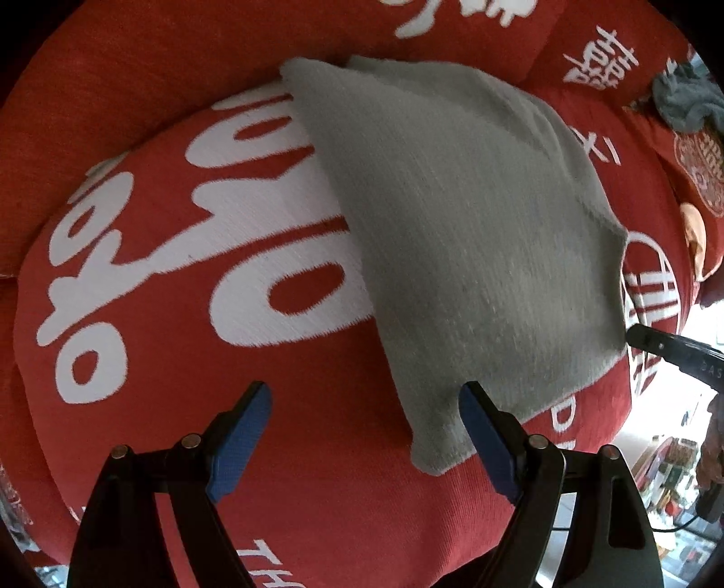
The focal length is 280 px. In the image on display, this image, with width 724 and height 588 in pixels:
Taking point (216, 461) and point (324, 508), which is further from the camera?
point (324, 508)

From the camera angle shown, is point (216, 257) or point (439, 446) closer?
point (439, 446)

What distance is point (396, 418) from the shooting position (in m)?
0.153

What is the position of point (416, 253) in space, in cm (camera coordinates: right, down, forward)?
(2.5, -2.6, 13.3)

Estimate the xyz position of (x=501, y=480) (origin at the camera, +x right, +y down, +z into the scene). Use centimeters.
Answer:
(4.3, 5.5, 6.8)

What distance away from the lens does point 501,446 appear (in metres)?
0.072

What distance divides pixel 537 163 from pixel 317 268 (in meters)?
0.168

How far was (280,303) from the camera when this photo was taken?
15.5 cm

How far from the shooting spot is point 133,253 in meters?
0.147

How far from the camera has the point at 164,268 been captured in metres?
0.149

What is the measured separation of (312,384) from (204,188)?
5.97 inches

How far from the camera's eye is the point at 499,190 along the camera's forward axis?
139 millimetres

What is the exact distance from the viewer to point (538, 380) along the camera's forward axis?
0.434ft

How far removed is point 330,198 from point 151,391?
0.173 meters

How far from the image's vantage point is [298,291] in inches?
6.18

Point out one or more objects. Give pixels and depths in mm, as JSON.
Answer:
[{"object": "folded grey knit garment", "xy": [462, 235], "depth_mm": 131}, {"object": "red sofa cushions", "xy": [190, 235], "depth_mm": 154}]

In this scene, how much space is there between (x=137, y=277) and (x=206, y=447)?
0.488ft

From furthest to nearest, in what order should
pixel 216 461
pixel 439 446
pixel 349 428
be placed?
1. pixel 349 428
2. pixel 439 446
3. pixel 216 461
